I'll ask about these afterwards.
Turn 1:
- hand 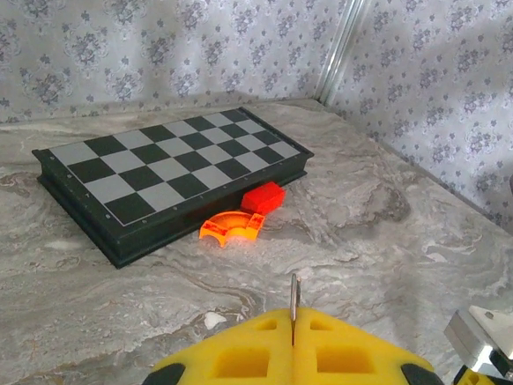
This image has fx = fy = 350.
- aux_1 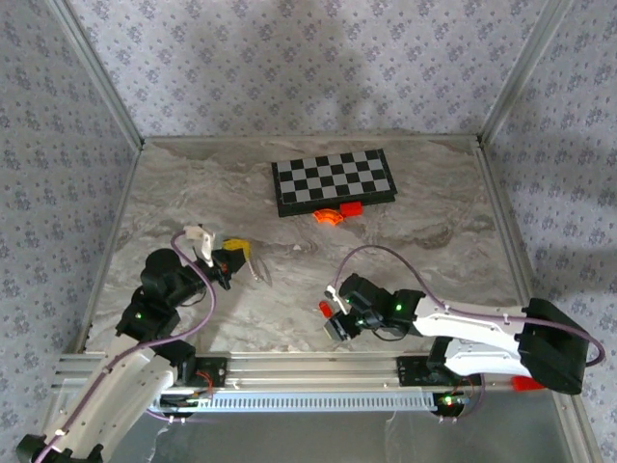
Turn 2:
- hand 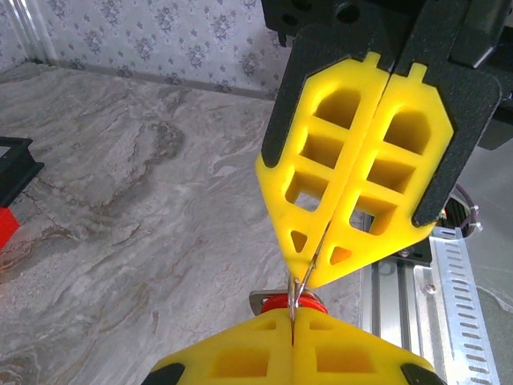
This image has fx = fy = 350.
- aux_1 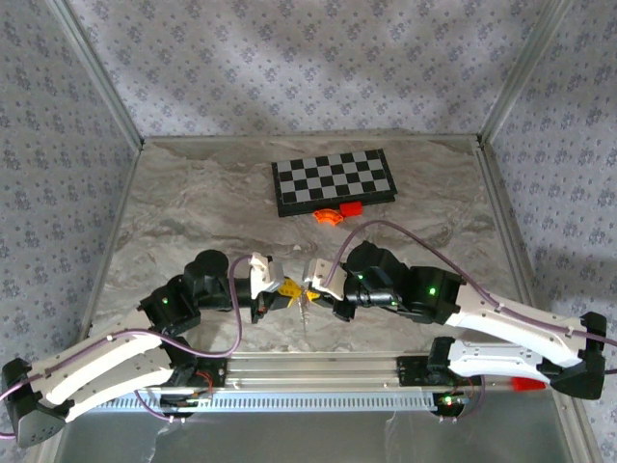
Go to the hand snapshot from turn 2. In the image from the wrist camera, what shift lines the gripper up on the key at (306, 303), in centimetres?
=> Just 0.4 centimeters right and 0.4 centimeters up.
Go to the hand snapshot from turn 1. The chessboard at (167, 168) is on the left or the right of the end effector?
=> It's left for the chessboard at (167, 168).
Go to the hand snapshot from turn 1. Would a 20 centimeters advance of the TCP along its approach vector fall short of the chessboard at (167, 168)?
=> Yes.
